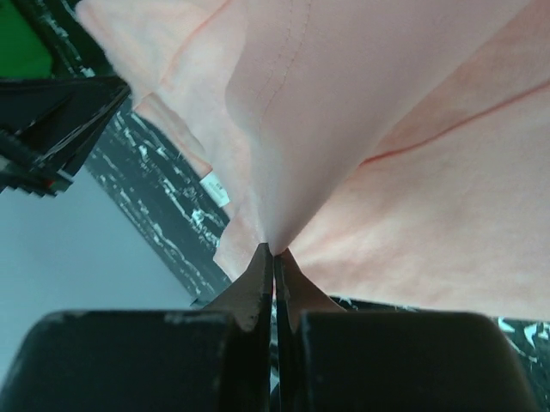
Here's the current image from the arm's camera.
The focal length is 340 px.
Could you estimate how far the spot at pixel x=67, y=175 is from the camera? around 24.1 cm
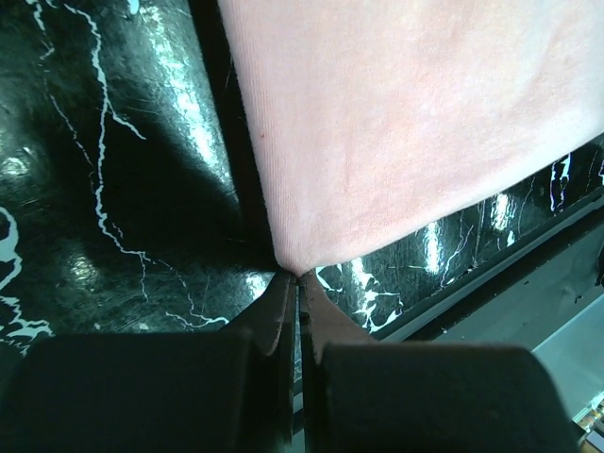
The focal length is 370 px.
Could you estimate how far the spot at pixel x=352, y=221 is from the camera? around 13.5 cm
